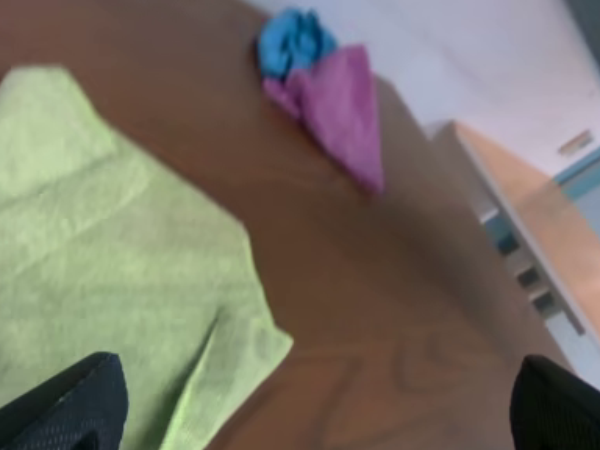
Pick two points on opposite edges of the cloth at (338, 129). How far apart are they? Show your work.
Real span ≈ 16.0 cm
Edge pixels: (313, 66), (361, 183)
Span in pixels = √((361 − 313)² + (183 − 66)²) = 126 px
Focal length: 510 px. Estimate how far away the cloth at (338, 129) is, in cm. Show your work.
Distance = focal length × real span ÷ span in pixels = 510 × 16.0 ÷ 126 = 64.8 cm
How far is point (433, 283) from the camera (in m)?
0.645
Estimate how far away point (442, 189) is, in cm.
92.8
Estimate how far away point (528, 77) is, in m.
1.319
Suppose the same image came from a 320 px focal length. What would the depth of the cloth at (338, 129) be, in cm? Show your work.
Distance = focal length × real span ÷ span in pixels = 320 × 16.0 ÷ 126 = 40.6 cm
